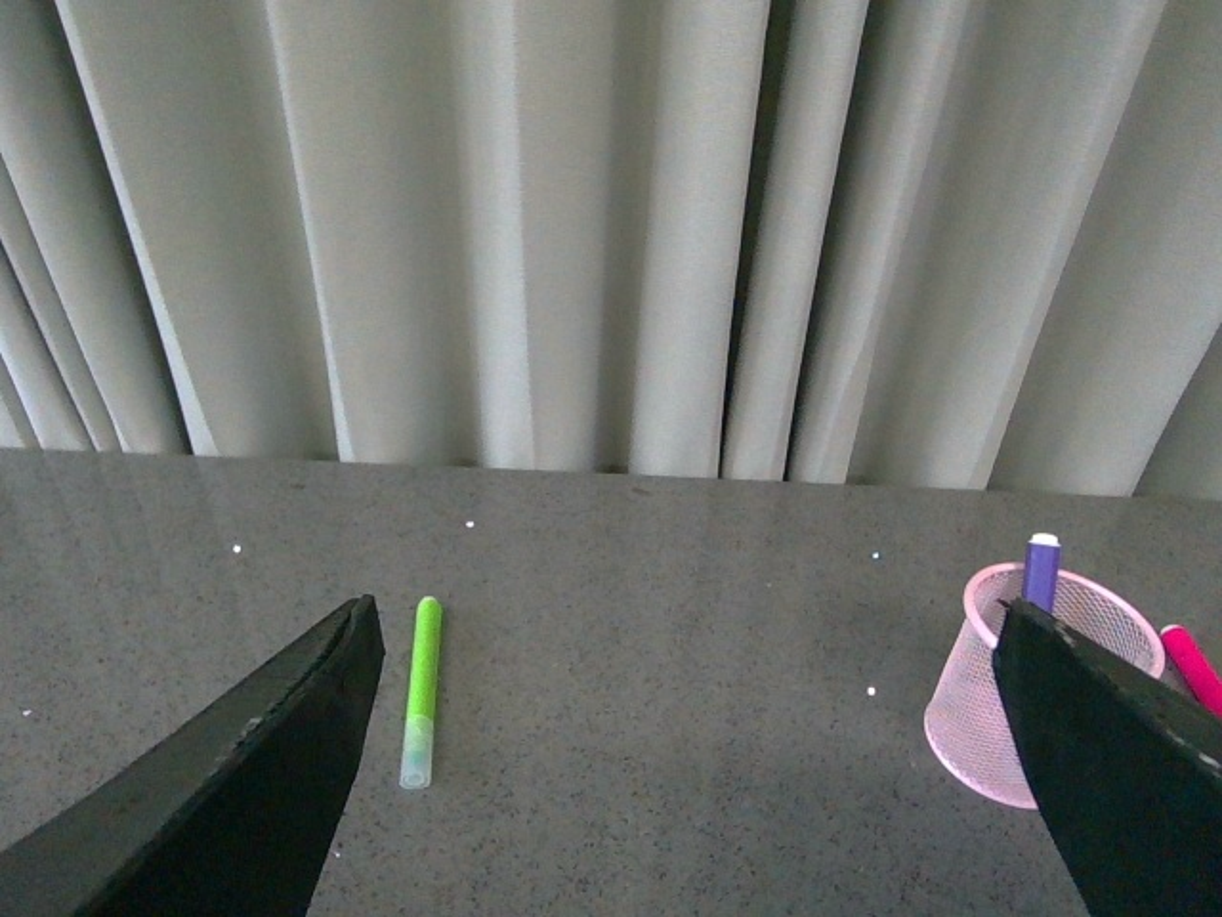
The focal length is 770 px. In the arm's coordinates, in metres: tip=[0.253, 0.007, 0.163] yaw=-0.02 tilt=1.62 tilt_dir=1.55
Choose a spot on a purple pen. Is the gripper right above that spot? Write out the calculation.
Purple pen: pixel (1041, 568)
Going straight down, the gripper lands: below the picture
Error right in the picture ≈ 0.221 m
Error up in the picture ≈ 0.246 m
Picture right, in the arm's axes = (cos(yaw), sin(yaw)) = (cos(-0.02), sin(-0.02)) = (1.000, -0.020)
Picture up, in the arm's axes = (-sin(yaw), cos(yaw)) = (0.020, 1.000)
Move = error right × picture right + error up × picture up = 0.221 × (1.000, -0.020) + 0.246 × (0.020, 1.000) = (0.226, 0.242) m
Target = tip + move = (0.253, 0.007) + (0.226, 0.242) = (0.479, 0.249) m
Length of the move = √(0.226² + 0.242²) = 0.331 m
Lined up (within 0.02 m)? 0.331 ≥ 0.02, so no
